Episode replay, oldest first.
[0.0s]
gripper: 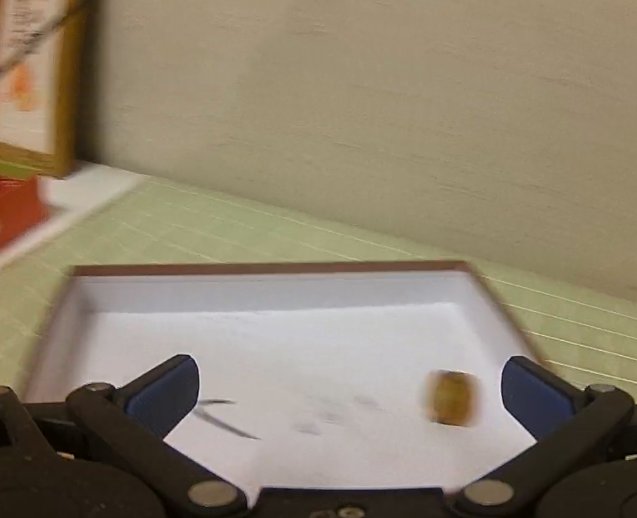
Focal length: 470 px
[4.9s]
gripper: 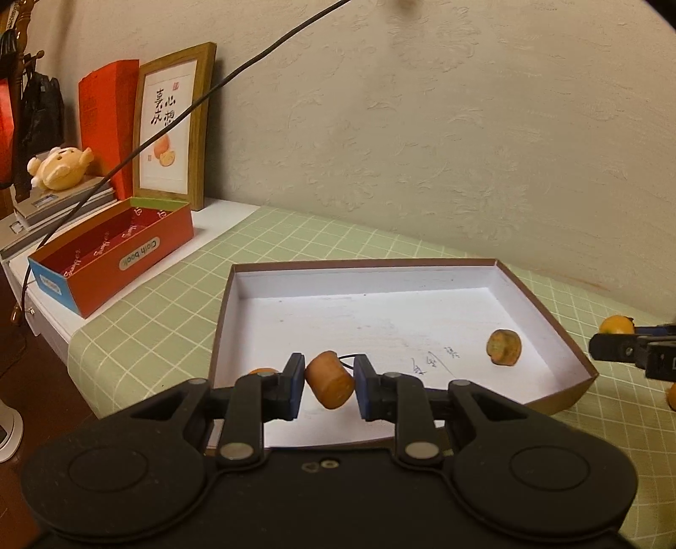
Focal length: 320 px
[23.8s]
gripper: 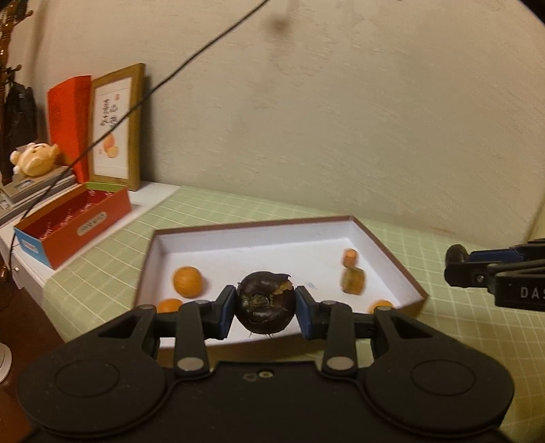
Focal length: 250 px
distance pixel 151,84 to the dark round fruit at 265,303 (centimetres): 67.2
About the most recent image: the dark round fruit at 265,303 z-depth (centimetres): 13.1
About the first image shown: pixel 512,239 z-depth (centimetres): 47.8
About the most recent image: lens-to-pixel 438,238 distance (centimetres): 44.4
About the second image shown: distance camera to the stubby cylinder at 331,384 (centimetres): 13.1
